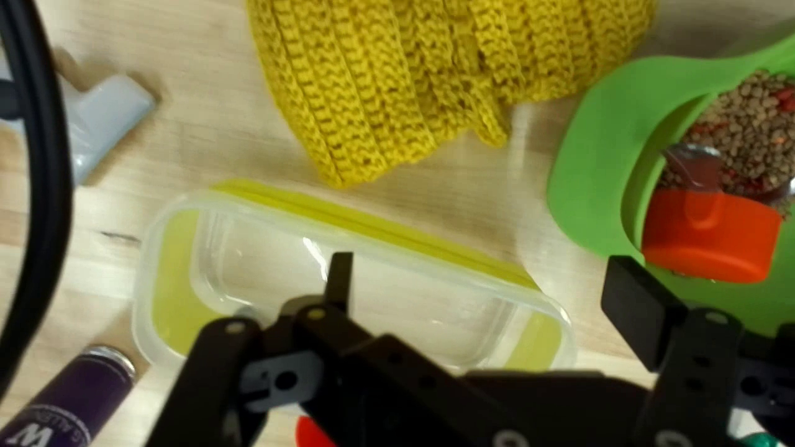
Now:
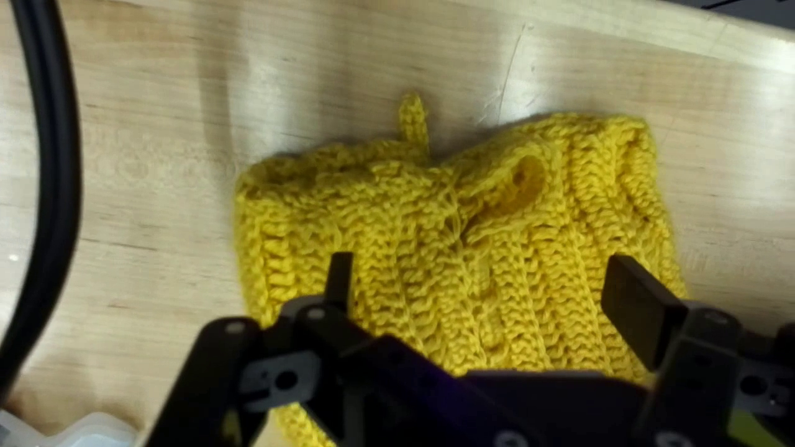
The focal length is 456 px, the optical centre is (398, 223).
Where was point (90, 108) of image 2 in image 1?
out of view
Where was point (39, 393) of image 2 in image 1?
[76, 61]
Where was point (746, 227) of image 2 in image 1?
out of view
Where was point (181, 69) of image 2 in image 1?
out of view
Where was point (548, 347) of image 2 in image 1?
[511, 30]
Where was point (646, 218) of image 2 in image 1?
out of view
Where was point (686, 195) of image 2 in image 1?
out of view
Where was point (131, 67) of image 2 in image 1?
out of view
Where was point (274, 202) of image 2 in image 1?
out of view
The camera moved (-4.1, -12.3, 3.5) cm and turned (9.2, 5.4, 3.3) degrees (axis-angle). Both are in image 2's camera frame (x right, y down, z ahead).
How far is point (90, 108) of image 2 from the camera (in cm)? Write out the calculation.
In image 1: out of view, so can't triangulate
Depth by eye ~ 19.6 cm
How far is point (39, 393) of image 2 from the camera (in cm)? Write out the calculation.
In image 1: (76, 61)
Lens distortion: small
Corrected for the turn = (76, 61) rotated by (-9.2, -5.4, -3.3) degrees = (15, 151)
Shift in y = 151 - 393 = -242 px
Pixels from centre = 151 - 223 = -72 px
Depth = (focal length * move down - pixels from centre * move ahead) / shift = (456 * (-12.3) - (-72) * 3.5) / (-242) = (-5608.8 - (-252)) / (-242) = -5356.8 / (-242) = 22.1 cm
